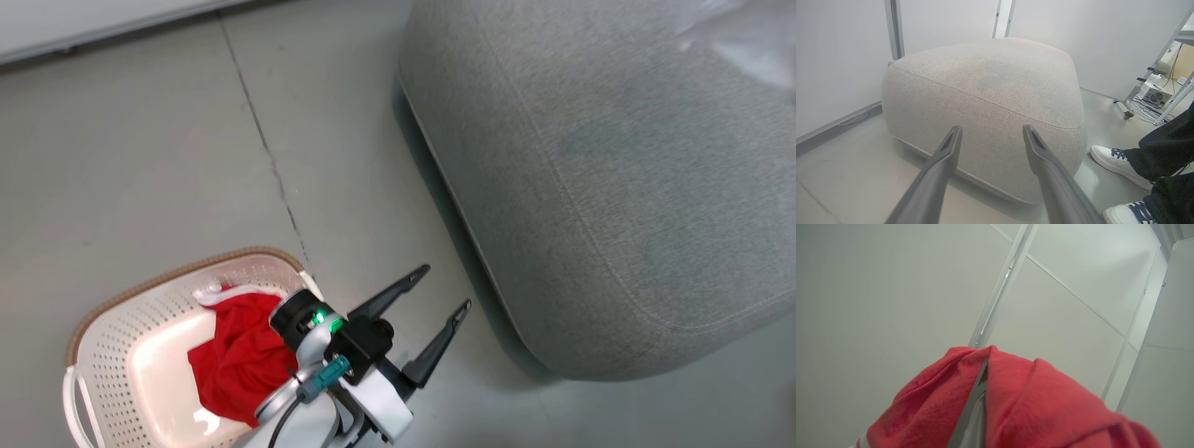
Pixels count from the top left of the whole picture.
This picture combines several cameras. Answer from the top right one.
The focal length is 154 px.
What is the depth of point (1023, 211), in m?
0.45
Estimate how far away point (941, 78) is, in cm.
35.5
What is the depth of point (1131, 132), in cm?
101.6
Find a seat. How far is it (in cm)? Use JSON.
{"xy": [989, 78], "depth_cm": 35.8}
